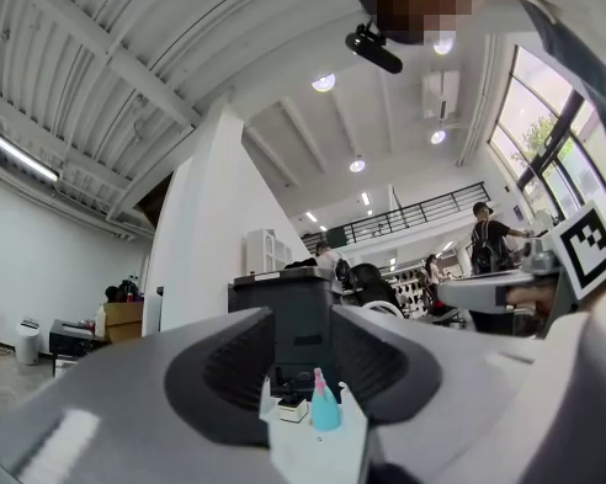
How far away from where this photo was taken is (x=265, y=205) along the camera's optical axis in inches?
128.77

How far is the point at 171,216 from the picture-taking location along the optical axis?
61.41 inches

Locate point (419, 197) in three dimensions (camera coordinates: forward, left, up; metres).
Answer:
(5.823, -4.105, 1.472)

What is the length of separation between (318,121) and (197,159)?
544.4 cm

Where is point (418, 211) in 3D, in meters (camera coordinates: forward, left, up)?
(5.767, -3.961, 0.978)

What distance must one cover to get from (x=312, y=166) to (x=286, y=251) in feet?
17.268

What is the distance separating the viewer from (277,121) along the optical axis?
16.485ft

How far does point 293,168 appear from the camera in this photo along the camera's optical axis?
7025 millimetres

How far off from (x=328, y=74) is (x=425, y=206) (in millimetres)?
6085

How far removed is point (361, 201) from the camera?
24.596 ft

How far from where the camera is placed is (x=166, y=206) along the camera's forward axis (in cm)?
154.0

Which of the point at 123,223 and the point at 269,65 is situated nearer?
the point at 269,65

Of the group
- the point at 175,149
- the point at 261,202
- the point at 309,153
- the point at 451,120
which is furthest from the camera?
the point at 309,153

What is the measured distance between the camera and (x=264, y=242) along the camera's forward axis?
2350 millimetres

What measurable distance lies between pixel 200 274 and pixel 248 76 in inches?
64.11

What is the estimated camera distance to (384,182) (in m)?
6.539

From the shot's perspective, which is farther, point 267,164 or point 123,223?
point 267,164

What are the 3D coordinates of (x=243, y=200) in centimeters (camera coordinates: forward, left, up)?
(261.8, 88.5, 61.1)

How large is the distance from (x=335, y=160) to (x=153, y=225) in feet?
21.140

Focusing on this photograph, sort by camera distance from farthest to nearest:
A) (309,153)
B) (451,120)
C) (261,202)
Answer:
(309,153) > (451,120) > (261,202)

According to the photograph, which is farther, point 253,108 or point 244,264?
point 244,264

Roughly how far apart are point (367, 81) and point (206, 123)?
5.048 meters

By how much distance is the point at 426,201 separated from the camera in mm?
5465
